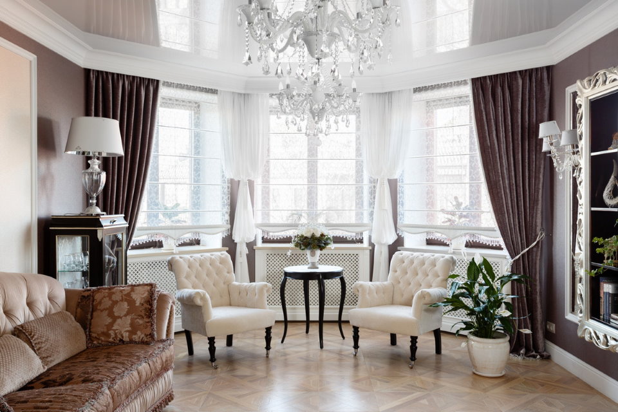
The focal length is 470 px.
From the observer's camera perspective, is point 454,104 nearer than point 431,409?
No

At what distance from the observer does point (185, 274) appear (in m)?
4.27

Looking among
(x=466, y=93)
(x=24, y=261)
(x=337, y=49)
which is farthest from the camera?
(x=466, y=93)

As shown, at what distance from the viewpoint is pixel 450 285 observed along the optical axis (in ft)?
16.6

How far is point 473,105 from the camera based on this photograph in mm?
4672

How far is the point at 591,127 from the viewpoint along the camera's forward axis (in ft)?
11.0

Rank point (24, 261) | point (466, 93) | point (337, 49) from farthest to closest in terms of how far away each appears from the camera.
1. point (466, 93)
2. point (24, 261)
3. point (337, 49)

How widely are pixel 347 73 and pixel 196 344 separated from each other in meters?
3.29

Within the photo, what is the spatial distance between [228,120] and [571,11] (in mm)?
3424

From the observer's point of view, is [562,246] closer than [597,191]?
No

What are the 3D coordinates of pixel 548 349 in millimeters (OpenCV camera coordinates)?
(2151, 1294, 4234)

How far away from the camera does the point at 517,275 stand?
157 inches

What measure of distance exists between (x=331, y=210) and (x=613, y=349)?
3.10m

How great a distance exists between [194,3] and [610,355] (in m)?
4.17

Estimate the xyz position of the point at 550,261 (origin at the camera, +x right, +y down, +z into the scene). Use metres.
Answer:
(2.18, 0.50, 4.25)

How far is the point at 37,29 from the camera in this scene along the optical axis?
353cm

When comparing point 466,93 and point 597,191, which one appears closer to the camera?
point 597,191

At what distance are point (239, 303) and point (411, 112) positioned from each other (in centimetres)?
276

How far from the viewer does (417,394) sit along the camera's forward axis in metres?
3.35

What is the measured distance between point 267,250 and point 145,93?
2.11 m

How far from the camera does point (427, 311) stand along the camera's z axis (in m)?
3.98

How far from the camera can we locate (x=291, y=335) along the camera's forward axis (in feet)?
16.1

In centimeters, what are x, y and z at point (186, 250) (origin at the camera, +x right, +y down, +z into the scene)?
(-133, 49, 511)
